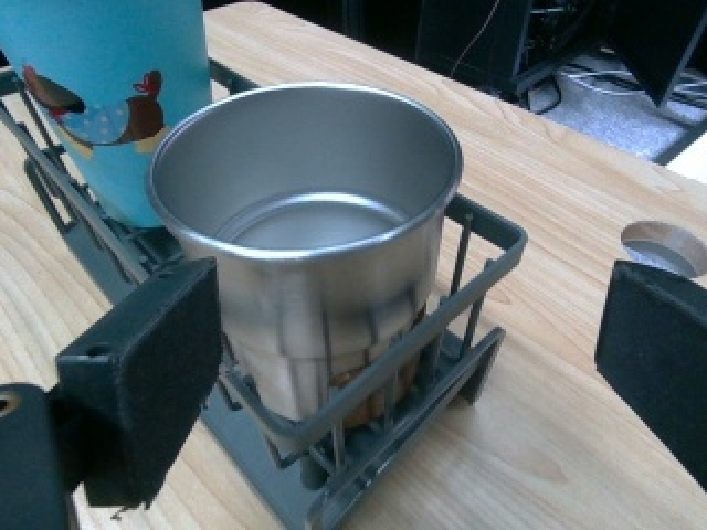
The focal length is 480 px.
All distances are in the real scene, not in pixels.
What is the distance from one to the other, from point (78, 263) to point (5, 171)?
13.3cm

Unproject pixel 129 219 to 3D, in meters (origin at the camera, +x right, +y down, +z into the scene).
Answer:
(-0.104, -0.021, 0.225)

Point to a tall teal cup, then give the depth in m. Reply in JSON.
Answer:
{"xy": [102, 76], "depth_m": 0.168}

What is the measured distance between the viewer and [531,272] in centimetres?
26.9

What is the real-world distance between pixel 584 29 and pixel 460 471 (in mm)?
1940

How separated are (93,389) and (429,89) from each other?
419mm

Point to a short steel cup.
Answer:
[321, 221]

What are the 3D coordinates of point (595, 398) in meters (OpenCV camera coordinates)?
(0.109, 0.060, 0.214)

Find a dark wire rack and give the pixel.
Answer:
(487, 237)

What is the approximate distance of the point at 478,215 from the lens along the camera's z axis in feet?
0.487

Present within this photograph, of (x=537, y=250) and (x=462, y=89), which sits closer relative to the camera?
(x=537, y=250)

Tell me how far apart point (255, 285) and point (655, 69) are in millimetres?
1716

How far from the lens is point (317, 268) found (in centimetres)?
9.9

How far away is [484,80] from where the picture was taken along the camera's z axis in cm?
156.7

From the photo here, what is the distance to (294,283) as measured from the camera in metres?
0.102

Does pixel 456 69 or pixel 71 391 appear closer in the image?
pixel 71 391

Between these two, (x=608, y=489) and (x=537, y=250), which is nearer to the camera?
(x=608, y=489)

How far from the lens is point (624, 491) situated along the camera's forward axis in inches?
7.30

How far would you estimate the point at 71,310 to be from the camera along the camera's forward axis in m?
0.255

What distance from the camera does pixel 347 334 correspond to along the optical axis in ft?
0.384
